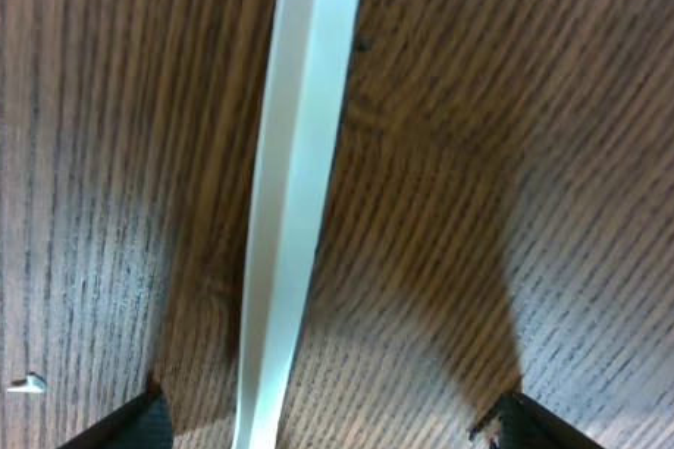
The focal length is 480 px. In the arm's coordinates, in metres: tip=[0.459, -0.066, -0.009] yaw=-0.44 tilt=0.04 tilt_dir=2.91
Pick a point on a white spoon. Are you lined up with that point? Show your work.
White spoon: at (314, 12)
Spot straight below the gripper: (334, 399)
Offset right in the image ≈ -0.002 m
Offset up in the image ≈ 0.073 m
Image right, in the arm's axes = (cos(yaw), sin(yaw)) = (cos(-0.44), sin(-0.44)) = (0.905, -0.426)
Image up, in the arm's axes = (-sin(yaw), cos(yaw)) = (0.426, 0.905)
Move = offset right * image right + offset up * image up = -0.002 * (0.905, -0.426) + 0.073 * (0.426, 0.905) = (0.029, 0.067) m
New position = tip + move = (0.459, -0.066) + (0.029, 0.067) = (0.488, 0.001) m
Distance to move = sqrt(0.029^2 + 0.067^2) = 0.073 m
Lined up (within 0.02 m)? 0.073 >= 0.02, so no
